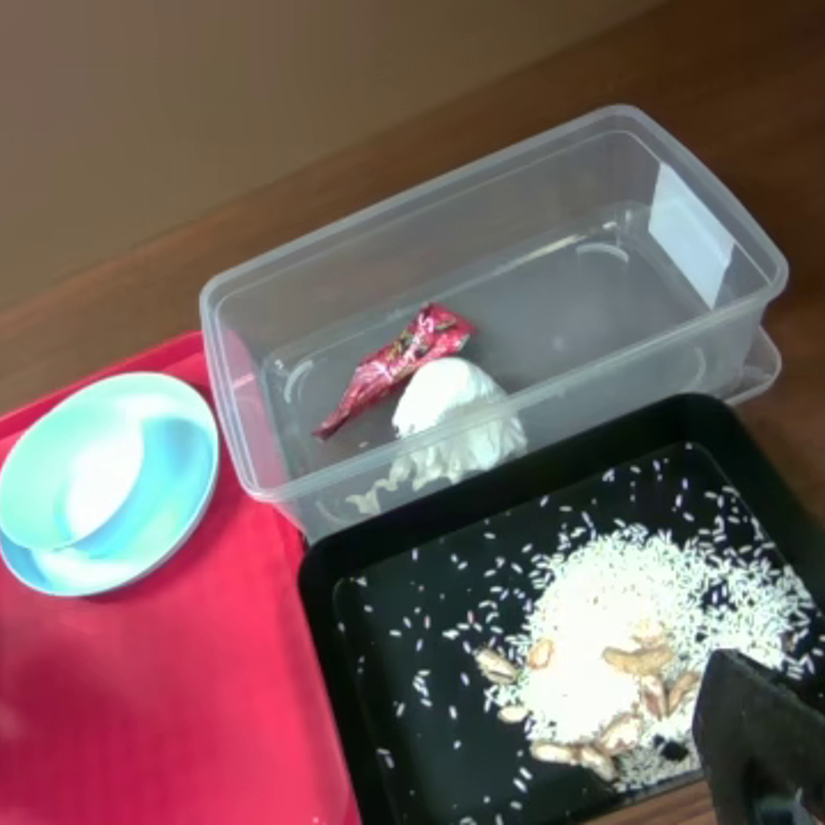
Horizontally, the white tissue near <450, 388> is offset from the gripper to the right.
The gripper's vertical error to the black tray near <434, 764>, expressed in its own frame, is 0.267 m down.
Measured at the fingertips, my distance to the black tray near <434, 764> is 0.345 m.
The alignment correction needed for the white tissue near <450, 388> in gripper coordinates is 0.068 m right and 0.113 m down.
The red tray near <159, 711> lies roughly 0.411 m from the fingertips.
